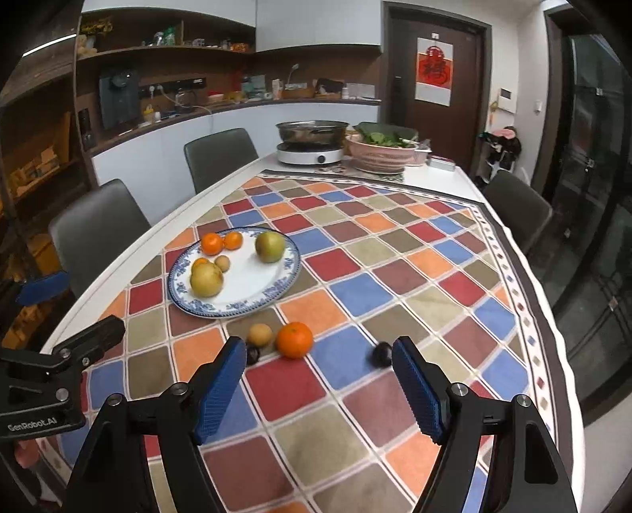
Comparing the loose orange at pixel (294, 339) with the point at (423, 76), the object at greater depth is the point at (423, 76).
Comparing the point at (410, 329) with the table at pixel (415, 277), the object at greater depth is the table at pixel (415, 277).
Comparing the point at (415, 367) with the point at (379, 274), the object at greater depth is the point at (379, 274).
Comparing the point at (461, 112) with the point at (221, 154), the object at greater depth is the point at (461, 112).
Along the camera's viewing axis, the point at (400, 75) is 169.2 cm out.
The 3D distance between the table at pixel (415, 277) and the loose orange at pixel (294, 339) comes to 22.0 cm.
